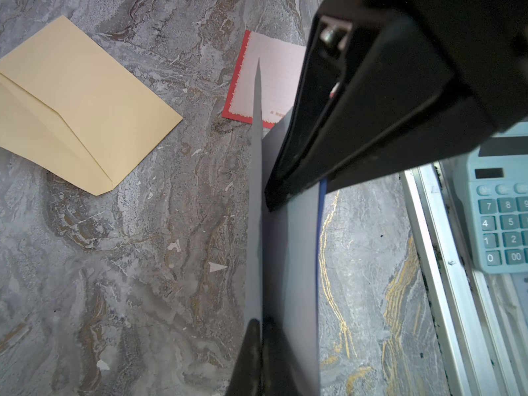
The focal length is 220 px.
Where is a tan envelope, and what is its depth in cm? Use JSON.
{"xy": [66, 106], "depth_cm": 26.0}
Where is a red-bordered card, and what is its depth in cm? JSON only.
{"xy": [269, 78], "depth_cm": 28.5}
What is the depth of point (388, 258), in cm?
24.2
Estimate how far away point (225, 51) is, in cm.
29.2
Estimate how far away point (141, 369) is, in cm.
20.7
